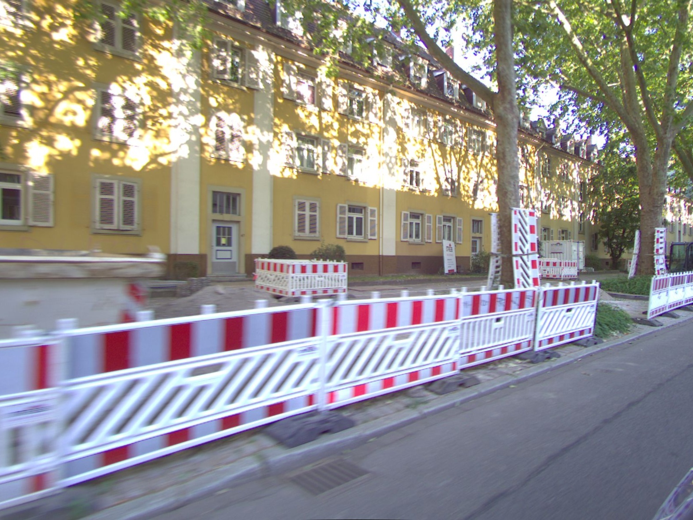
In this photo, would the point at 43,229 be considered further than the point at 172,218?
No

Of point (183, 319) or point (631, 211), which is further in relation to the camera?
point (631, 211)

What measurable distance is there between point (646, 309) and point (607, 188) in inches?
1188

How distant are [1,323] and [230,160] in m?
15.0

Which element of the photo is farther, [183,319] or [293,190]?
[293,190]

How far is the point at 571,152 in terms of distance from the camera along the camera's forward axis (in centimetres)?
3694

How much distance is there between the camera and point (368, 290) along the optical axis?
15270 millimetres

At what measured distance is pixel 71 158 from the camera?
46.1ft

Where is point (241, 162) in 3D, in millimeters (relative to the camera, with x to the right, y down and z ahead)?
(-4247, -3803, 17577)

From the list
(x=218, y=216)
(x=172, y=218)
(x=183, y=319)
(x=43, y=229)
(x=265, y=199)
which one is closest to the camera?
(x=183, y=319)

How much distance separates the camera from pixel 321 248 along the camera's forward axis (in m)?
17.9

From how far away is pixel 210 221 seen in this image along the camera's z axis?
16.8 metres

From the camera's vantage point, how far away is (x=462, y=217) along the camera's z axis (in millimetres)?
27051

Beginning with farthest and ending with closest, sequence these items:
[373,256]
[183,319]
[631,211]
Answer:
1. [631,211]
2. [373,256]
3. [183,319]

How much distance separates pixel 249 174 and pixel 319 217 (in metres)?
3.88

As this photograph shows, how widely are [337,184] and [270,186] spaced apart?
3.64m

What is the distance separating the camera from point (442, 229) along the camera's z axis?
25743 mm

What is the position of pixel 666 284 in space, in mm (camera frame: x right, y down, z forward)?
(8237, 608, 10831)

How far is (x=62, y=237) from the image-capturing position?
1393 centimetres

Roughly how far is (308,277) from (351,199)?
692 centimetres

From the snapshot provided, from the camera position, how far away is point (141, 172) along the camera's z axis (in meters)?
15.3

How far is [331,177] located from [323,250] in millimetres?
4251

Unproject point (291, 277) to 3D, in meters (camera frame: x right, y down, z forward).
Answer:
(-1.86, 0.56, 14.75)
